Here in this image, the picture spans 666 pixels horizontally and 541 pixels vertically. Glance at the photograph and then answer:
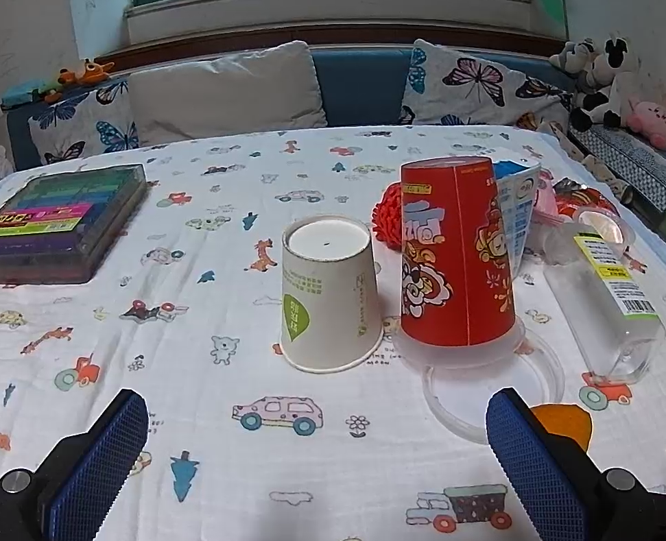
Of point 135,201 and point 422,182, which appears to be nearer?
point 422,182

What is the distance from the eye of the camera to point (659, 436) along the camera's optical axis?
0.666ft

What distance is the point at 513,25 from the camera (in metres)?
1.775

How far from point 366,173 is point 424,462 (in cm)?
38.4

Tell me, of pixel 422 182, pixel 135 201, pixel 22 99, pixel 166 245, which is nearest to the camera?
pixel 422 182

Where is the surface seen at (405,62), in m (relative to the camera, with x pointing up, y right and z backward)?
(0.681, 0.242, -1.258)

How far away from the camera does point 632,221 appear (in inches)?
16.55

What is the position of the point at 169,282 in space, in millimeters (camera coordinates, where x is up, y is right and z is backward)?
(-11, -145, -357)

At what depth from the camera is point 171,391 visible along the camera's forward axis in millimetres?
257

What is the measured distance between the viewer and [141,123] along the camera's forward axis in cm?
116.7

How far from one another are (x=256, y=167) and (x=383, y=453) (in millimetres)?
433

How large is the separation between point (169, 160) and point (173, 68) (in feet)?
2.402

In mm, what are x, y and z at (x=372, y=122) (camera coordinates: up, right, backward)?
(490, 135, -1340)

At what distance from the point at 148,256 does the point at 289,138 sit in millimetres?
339

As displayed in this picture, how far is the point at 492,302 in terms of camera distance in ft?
0.767

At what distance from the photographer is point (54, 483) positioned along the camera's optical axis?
0.062 m

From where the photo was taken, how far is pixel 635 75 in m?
1.062

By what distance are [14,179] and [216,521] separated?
769mm

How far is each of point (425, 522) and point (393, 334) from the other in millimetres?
140

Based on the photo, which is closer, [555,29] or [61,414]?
[61,414]

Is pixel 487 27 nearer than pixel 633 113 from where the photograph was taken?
No

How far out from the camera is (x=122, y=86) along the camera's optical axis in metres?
1.165

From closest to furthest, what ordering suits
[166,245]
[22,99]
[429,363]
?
1. [429,363]
2. [166,245]
3. [22,99]
